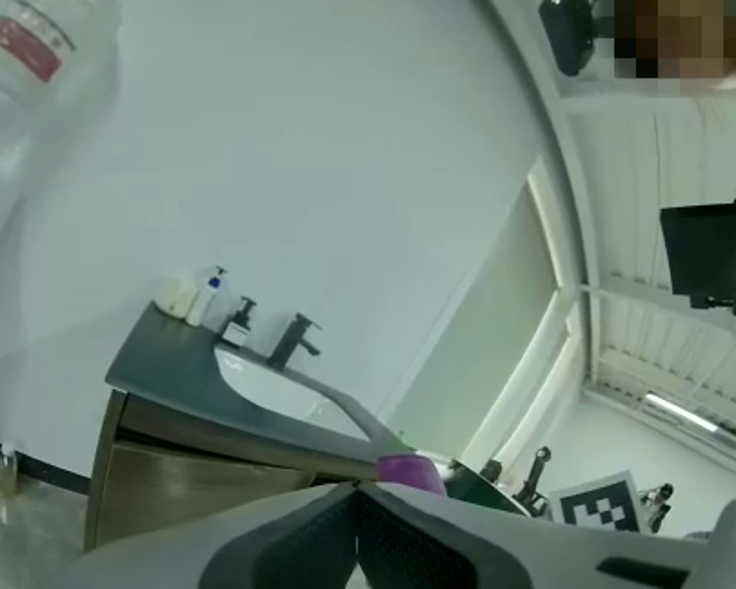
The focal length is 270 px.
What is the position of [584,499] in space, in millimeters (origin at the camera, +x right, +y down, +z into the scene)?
(153, 131, 129)

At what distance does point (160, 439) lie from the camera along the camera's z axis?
0.290 m

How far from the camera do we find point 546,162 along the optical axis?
1.789m

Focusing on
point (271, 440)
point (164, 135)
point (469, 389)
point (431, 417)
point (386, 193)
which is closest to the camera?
point (271, 440)

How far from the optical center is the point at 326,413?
0.829 metres

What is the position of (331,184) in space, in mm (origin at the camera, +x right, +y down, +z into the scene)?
(-117, -371, 905)

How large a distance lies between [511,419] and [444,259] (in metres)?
2.289

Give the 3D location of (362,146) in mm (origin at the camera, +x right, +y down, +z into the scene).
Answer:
(-14, -529, 946)

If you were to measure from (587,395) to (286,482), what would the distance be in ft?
17.614

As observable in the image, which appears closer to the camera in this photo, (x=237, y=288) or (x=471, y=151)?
(x=237, y=288)

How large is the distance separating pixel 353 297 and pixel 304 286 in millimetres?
205

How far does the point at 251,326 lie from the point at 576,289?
3.244 metres

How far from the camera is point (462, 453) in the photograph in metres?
2.264

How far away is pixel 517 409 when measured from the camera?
2617mm

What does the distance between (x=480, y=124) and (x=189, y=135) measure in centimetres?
130.1

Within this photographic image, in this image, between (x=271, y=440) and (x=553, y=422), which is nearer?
(x=271, y=440)

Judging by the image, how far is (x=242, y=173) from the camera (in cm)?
74.1

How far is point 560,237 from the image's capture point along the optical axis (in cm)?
217.5

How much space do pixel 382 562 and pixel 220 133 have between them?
0.934 m

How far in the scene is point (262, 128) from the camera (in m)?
0.748

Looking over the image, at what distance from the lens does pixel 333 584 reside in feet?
0.200

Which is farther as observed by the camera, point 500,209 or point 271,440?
point 500,209

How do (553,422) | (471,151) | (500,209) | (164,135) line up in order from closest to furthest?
(164,135) < (471,151) < (500,209) < (553,422)
